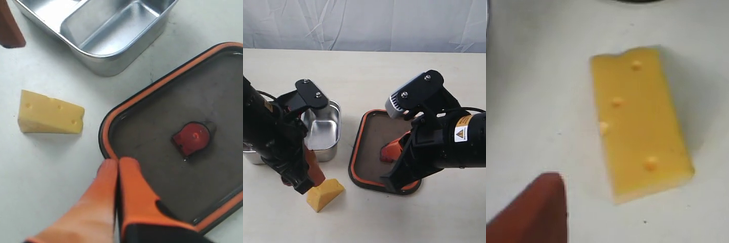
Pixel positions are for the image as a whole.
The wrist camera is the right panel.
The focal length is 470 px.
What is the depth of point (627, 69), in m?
0.213
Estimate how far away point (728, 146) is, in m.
0.232
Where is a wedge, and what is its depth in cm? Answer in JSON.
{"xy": [639, 123], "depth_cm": 19.2}
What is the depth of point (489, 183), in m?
0.215
